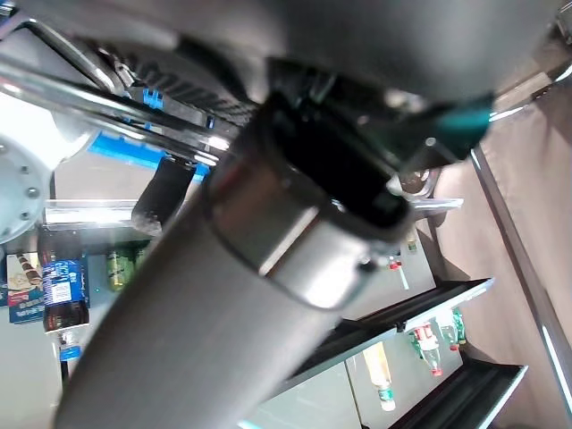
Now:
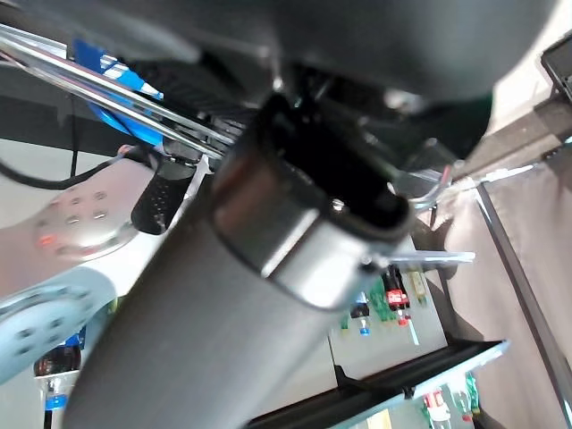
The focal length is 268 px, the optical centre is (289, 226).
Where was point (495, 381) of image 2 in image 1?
[479, 316]
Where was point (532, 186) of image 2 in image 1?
[521, 128]
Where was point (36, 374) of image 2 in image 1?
[46, 329]
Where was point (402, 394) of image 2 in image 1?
[395, 328]
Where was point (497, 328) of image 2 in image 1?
[482, 268]
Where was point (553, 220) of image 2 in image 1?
[540, 161]
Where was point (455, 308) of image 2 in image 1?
[443, 253]
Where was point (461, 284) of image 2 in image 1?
[449, 230]
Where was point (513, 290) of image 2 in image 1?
[498, 232]
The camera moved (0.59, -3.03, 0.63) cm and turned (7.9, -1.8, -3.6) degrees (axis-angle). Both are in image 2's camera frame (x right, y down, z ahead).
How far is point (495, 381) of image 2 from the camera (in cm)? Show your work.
Same point in image 1: (479, 316)
Lens distortion: small
Without the rotation = (479, 316) rotated by (-7.9, 1.8, 3.6) degrees = (497, 376)
Disparity in y = 376 - 381 = -5 px, too small to triangulate
Estimated depth: about 133.3 cm
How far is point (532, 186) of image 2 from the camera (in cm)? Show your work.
Same point in image 1: (521, 128)
Lens distortion: small
Without the rotation = (521, 128) rotated by (-7.9, 1.8, 3.6) degrees = (532, 181)
Disparity in y = 181 - 186 = -5 px, too small to triangulate
Estimated depth: about 127.3 cm
